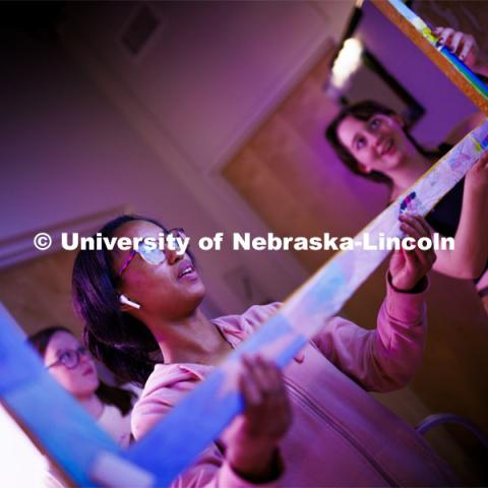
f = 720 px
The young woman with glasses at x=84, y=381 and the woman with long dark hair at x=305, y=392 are 0.8 metres apart.
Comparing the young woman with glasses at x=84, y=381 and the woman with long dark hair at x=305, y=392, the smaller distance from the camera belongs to the woman with long dark hair.
